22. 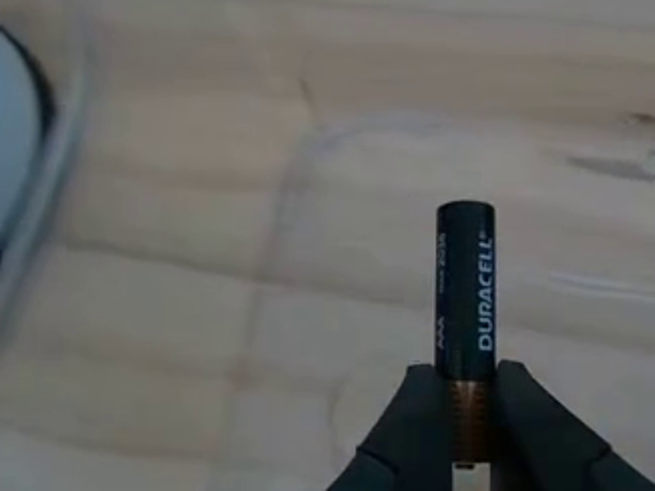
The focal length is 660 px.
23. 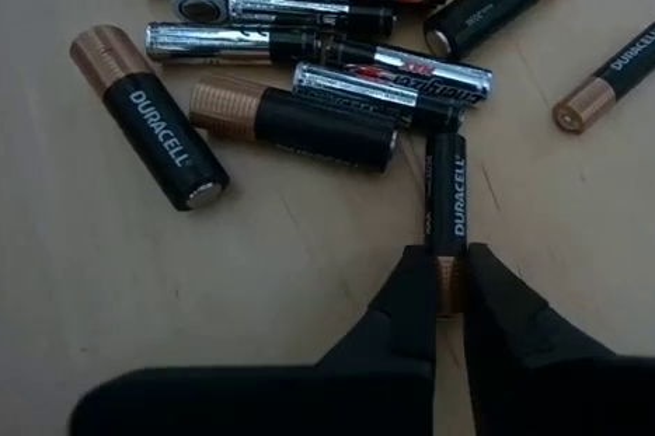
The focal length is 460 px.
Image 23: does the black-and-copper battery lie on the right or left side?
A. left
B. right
A
